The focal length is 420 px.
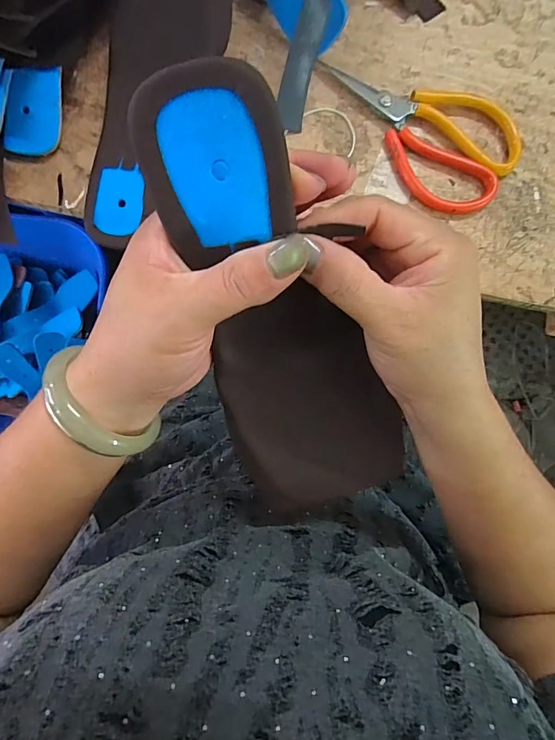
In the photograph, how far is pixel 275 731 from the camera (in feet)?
0.53

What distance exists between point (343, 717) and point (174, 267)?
19.1 cm

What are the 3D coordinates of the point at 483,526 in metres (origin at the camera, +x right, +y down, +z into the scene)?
(0.130, 0.099, 0.266)

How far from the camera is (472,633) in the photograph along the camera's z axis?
205 mm

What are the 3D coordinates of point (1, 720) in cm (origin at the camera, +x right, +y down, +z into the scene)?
(-9.9, 12.6, 15.2)

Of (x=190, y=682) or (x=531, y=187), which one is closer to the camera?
(x=190, y=682)

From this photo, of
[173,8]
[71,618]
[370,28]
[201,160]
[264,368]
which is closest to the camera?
[201,160]

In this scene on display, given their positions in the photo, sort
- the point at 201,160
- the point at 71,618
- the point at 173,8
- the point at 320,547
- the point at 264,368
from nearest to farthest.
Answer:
the point at 201,160 → the point at 71,618 → the point at 264,368 → the point at 320,547 → the point at 173,8

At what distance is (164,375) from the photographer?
0.19 meters

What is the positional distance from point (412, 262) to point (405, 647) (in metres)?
0.17

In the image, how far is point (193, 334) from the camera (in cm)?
18.0

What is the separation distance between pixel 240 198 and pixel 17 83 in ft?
0.97

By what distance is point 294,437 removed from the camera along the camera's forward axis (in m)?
0.27

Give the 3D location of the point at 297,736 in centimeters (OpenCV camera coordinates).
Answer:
(0.7, 13.7, 15.9)

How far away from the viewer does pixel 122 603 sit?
0.19 metres

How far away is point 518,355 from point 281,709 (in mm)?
1114

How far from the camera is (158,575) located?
0.21 meters

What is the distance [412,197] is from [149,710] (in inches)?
15.18

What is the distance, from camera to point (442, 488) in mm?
270

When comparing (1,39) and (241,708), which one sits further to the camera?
(1,39)

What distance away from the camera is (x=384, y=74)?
383mm

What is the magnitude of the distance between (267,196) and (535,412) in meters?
1.10

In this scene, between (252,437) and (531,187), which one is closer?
(252,437)
